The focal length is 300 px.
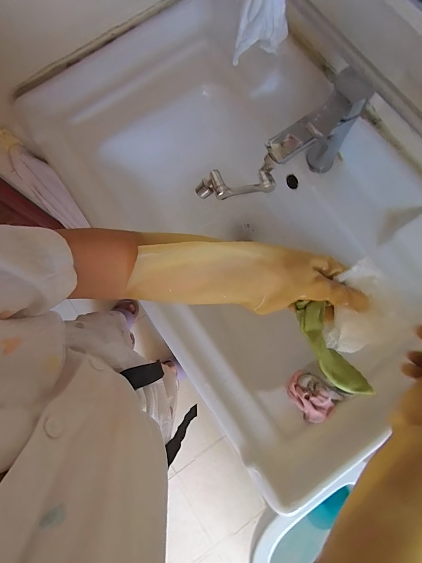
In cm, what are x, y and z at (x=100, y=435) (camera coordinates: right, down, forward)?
(-10.0, 13.9, 26.8)

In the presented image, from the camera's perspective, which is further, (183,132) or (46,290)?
(183,132)

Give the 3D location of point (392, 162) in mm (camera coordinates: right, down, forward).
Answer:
(342, -223, 559)

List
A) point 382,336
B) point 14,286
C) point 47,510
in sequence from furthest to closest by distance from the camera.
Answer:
point 382,336 > point 14,286 > point 47,510

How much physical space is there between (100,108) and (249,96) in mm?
289

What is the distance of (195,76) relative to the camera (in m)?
0.565

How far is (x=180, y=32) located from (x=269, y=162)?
0.360 metres

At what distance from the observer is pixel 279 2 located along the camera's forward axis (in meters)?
0.404

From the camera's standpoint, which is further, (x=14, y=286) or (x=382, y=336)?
(x=382, y=336)

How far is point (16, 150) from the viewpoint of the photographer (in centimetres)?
60.1

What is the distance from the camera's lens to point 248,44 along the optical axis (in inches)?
17.52

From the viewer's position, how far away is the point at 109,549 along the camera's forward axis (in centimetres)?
19.6

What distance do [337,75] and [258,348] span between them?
40.8cm

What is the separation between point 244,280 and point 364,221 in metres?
0.434

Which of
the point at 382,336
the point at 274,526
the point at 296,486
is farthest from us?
the point at 274,526

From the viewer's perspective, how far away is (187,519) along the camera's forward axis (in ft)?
3.726

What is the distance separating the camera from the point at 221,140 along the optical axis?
63.4cm

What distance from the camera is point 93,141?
561 millimetres

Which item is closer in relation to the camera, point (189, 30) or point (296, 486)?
point (296, 486)

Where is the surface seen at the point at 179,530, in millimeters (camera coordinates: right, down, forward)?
(-119, 938, 1119)

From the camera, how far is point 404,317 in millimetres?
324

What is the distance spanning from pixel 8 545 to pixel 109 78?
0.676 meters

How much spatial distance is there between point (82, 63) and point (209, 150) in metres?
0.278
